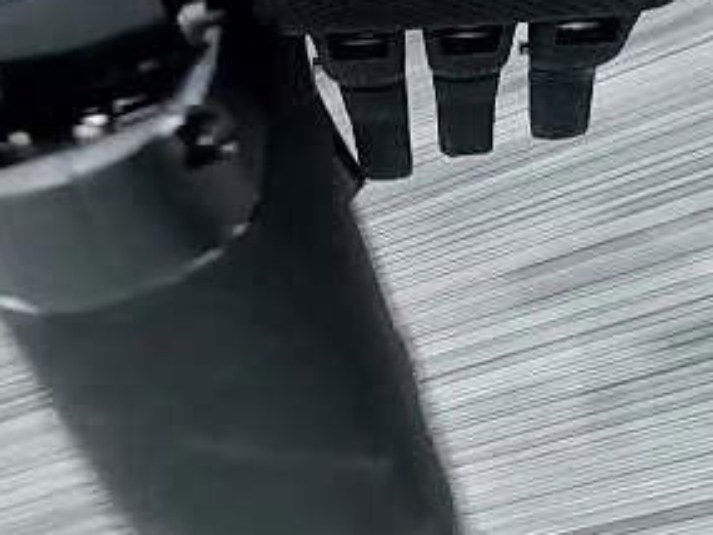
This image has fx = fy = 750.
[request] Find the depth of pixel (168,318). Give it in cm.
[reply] Roughly 6.7 cm from the viewpoint.
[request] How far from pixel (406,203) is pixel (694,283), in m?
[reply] Estimated: 0.236 m.
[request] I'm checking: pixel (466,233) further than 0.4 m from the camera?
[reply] Yes
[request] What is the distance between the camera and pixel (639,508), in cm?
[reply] That's 57.1 cm.
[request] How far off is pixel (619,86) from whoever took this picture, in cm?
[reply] 59.7 cm or so.
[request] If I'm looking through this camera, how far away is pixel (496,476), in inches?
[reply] Somewhere near 23.9 in.
